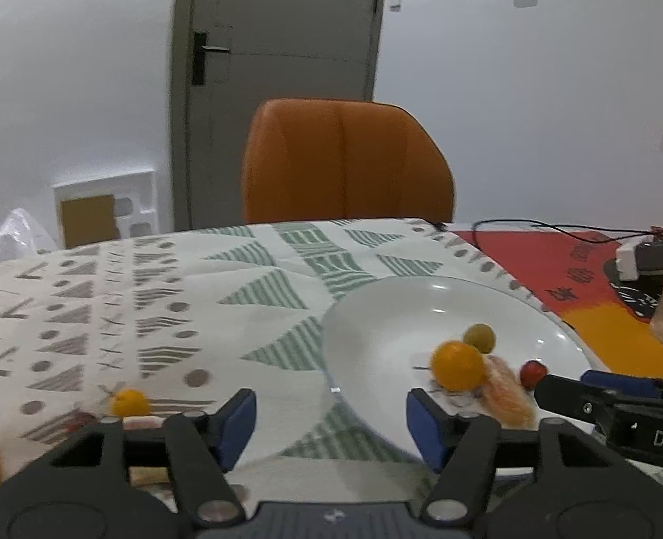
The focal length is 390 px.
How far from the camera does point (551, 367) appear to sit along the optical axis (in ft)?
0.899

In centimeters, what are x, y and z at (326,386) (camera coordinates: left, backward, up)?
(0.4, -26.7, -8.2)

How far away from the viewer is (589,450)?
0.227 feet

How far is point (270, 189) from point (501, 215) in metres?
0.757

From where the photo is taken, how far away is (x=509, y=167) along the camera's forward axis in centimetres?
105.1

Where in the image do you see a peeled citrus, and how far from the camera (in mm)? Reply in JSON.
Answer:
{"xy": [508, 399], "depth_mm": 238}

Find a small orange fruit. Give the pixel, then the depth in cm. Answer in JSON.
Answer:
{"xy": [129, 403], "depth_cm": 21.1}

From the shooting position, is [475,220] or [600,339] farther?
[475,220]

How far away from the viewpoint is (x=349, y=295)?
30.6cm

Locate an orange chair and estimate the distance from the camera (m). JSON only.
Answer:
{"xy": [348, 158], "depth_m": 0.818}

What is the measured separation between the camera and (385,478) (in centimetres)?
20.2

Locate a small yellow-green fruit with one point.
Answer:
(480,338)

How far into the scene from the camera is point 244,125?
1.577 metres

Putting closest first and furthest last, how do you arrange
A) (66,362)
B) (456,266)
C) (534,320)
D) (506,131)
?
(66,362) → (534,320) → (456,266) → (506,131)

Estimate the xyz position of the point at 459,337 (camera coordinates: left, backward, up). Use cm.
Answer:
(-11.1, -32.1, -5.7)

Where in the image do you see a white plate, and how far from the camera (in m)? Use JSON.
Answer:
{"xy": [389, 310], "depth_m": 0.318}

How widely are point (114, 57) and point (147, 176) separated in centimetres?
54.7

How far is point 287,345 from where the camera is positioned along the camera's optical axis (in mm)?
300

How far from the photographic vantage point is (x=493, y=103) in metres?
1.055

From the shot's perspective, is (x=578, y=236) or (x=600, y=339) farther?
(x=578, y=236)

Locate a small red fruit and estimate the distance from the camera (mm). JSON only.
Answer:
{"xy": [533, 371], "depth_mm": 262}

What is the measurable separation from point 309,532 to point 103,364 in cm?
26.5

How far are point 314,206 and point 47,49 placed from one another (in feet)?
4.619
